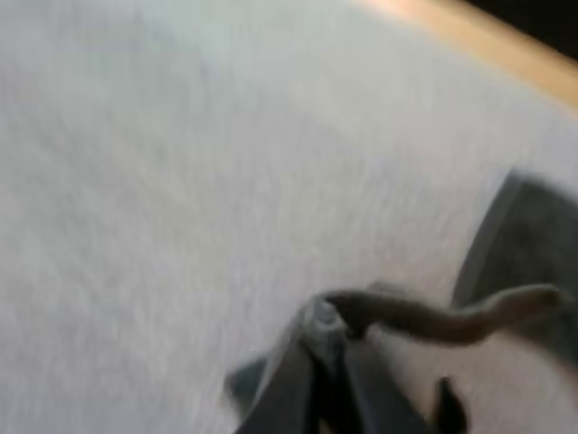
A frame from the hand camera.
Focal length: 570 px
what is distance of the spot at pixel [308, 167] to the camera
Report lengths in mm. 475
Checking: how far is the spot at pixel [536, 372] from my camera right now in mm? 413
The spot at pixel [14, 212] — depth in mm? 451
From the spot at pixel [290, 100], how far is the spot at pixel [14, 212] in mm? 242
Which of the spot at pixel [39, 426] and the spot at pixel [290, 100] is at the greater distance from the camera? spot at pixel [290, 100]
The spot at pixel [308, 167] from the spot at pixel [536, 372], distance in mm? 234
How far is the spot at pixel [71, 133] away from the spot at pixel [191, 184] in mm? 111
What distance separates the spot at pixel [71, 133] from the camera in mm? 480
